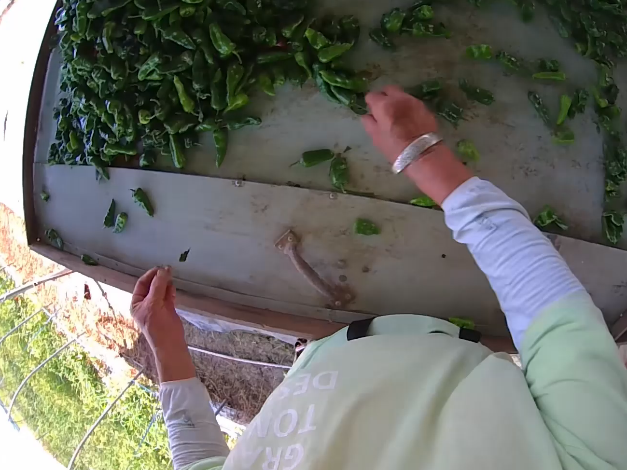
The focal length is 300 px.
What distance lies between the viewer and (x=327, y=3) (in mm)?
351

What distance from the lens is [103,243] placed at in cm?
52.5

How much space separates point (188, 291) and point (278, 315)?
0.175 m

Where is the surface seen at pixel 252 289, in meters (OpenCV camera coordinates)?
(-0.104, 0.091, 0.489)

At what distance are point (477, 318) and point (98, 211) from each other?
0.762 meters

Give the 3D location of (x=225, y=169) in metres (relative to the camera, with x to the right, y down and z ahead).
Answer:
(-0.143, -0.103, 0.452)

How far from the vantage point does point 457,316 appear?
44.6 centimetres

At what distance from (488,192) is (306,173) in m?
0.261

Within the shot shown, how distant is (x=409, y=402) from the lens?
20.0cm

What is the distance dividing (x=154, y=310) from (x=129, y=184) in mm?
266

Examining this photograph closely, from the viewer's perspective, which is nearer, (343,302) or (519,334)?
(519,334)

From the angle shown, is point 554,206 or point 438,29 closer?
point 438,29

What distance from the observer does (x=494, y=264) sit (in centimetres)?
23.8

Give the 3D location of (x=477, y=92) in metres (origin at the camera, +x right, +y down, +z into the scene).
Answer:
(0.229, -0.210, 0.344)

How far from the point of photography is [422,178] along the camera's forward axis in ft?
0.975

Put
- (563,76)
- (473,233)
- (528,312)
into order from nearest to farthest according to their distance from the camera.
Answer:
(528,312), (473,233), (563,76)

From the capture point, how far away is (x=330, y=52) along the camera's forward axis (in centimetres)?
34.9

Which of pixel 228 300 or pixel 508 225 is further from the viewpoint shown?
pixel 228 300

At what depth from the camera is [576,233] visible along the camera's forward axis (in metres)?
0.382

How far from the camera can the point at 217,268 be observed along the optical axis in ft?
1.589

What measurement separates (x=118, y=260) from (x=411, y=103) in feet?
2.007

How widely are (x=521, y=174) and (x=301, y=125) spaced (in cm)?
35.3

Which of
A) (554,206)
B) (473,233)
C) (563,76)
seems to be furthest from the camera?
(554,206)
